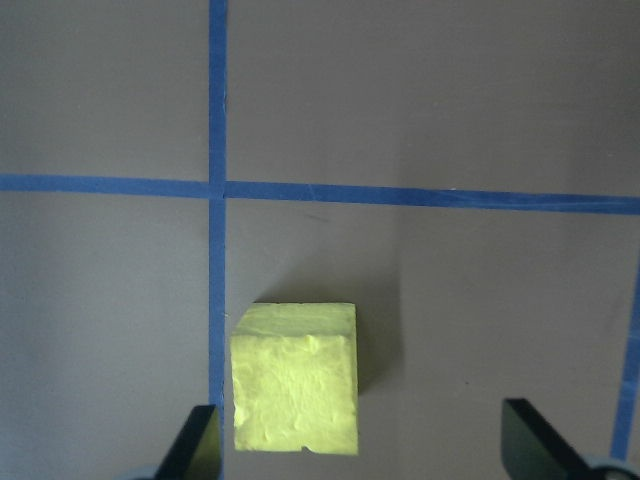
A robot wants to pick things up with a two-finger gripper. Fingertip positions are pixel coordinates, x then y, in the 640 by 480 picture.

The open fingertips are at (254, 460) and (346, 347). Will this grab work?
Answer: No

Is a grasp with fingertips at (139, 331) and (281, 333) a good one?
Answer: No

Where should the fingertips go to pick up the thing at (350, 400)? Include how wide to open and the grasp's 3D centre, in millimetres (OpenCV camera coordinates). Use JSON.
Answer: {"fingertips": [[227, 371], [379, 373]], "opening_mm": 80, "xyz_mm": [-11, 70, 241]}

